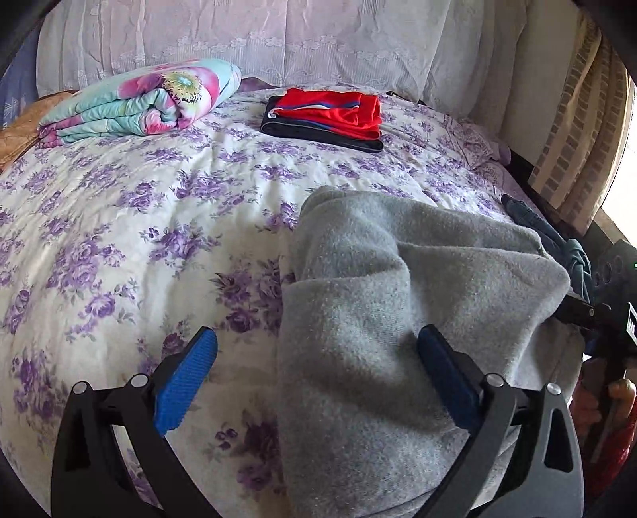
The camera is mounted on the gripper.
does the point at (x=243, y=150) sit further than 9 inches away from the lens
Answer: yes
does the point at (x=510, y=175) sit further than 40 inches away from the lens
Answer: no
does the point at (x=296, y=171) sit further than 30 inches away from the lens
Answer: no
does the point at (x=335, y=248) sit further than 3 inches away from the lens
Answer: yes
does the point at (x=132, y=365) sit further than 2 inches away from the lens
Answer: yes
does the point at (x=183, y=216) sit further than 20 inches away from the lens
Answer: no
